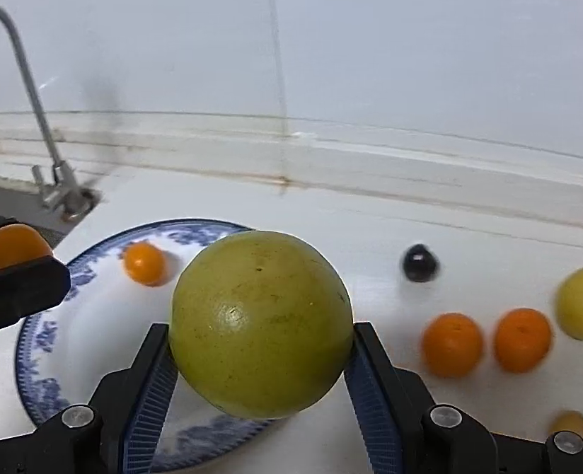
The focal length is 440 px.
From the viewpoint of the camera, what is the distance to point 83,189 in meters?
0.450

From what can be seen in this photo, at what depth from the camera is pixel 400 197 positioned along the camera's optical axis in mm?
392

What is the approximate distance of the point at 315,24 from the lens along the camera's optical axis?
329mm

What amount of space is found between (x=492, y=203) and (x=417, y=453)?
0.338 metres

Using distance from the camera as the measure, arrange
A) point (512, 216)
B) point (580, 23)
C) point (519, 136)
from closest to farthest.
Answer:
point (580, 23), point (519, 136), point (512, 216)

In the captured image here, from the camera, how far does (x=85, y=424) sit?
0.072 metres

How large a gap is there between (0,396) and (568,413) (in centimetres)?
36.5

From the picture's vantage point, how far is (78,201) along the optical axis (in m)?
0.430

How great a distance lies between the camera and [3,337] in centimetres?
28.6

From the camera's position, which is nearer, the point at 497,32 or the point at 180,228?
the point at 497,32

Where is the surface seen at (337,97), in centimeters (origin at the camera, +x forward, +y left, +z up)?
(36.7, -4.2, 12.1)

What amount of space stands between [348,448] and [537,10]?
32.8 cm

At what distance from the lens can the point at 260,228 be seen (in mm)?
375

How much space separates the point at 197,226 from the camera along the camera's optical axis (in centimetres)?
36.0

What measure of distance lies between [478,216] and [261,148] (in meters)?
0.213

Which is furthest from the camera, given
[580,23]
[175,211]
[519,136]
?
[175,211]

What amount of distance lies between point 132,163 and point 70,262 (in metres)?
0.180

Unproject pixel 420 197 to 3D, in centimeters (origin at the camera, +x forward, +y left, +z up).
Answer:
(38.5, -11.8, 3.5)

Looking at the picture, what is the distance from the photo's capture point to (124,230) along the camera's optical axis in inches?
14.08

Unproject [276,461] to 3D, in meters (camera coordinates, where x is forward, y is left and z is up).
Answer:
(0.218, 0.007, -0.124)

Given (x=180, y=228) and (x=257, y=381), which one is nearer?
(x=257, y=381)

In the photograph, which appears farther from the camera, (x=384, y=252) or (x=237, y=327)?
(x=384, y=252)

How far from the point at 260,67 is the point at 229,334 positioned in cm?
32.4
